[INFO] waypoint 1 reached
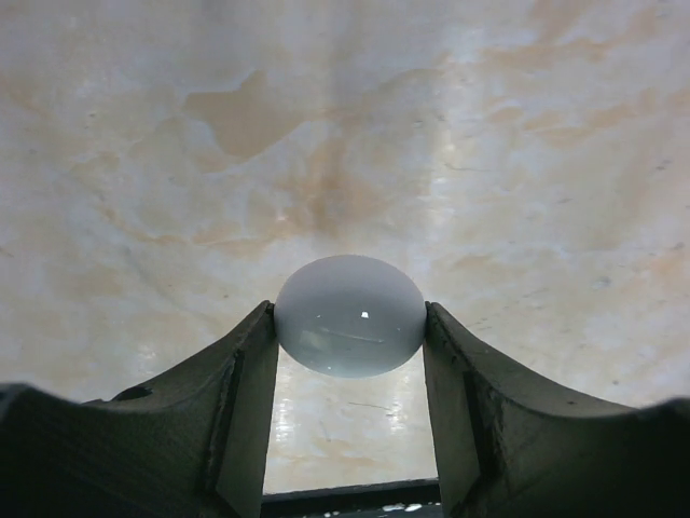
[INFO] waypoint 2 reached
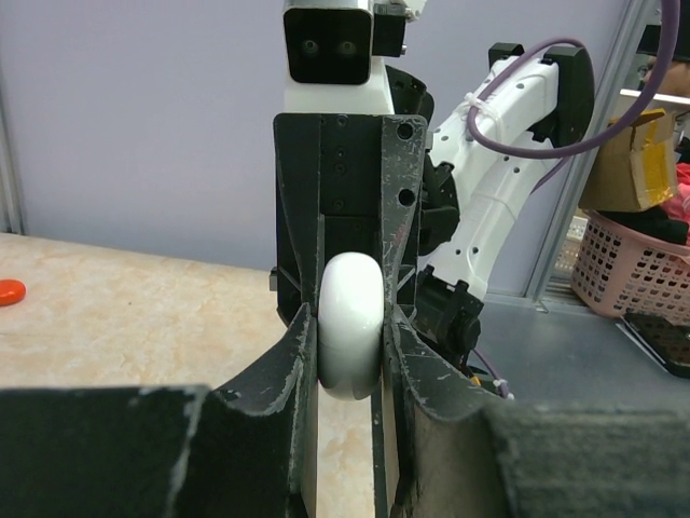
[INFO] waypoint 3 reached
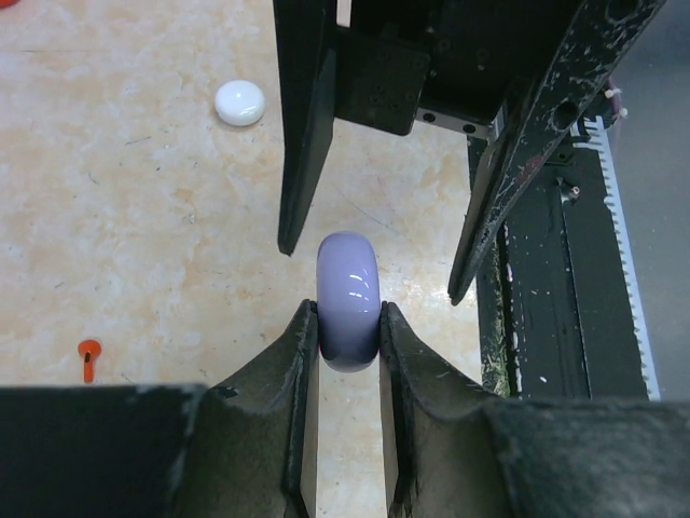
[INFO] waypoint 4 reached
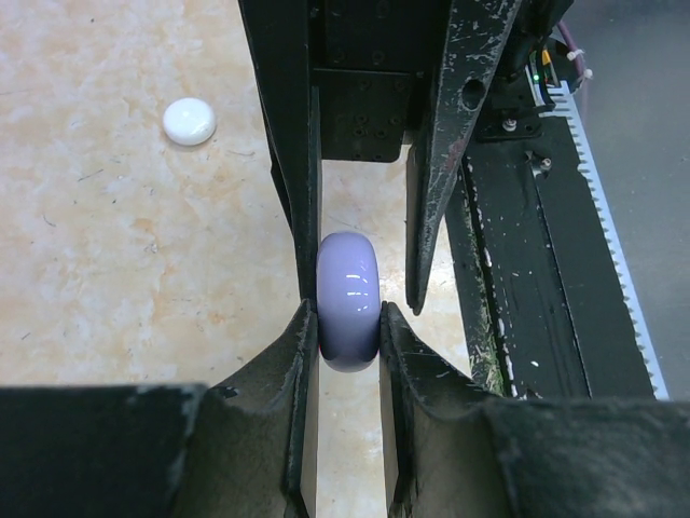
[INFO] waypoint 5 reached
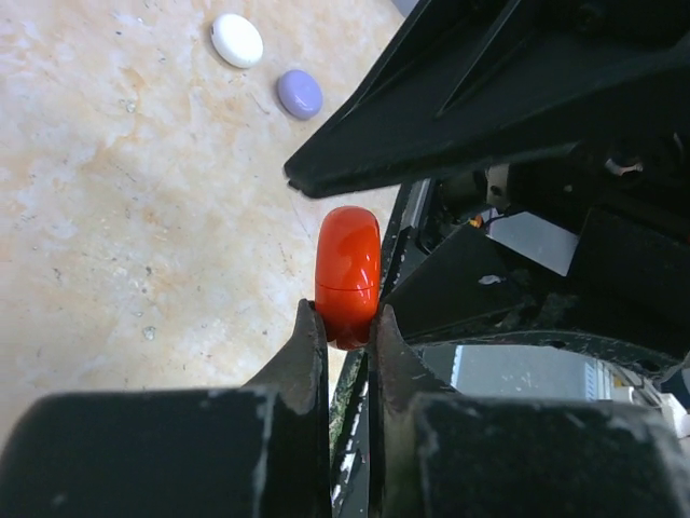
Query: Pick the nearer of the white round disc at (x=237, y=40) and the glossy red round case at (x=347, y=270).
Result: the glossy red round case
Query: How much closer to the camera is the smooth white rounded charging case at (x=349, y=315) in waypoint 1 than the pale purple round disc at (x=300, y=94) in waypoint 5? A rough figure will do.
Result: 0.29 metres
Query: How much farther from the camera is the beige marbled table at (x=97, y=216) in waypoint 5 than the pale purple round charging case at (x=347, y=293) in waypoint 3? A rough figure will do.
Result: 0.15 metres
